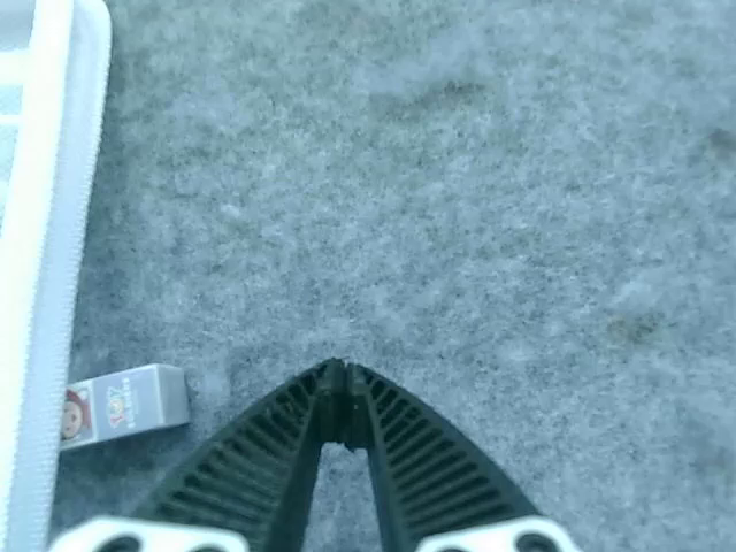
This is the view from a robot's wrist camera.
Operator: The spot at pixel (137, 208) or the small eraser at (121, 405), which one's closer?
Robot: small eraser at (121, 405)
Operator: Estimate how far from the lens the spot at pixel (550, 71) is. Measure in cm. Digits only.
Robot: 15.4
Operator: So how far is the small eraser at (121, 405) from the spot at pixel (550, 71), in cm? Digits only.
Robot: 15.0
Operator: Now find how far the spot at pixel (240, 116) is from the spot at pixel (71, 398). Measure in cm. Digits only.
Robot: 9.2
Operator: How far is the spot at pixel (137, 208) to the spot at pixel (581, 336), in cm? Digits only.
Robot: 13.3
